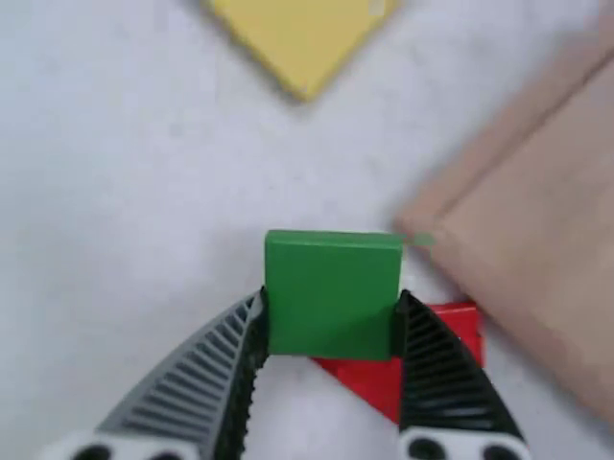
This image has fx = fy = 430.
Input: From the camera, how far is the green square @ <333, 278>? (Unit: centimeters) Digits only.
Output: 11.5
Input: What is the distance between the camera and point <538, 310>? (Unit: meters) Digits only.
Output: 0.146
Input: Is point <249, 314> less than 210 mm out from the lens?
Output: Yes.
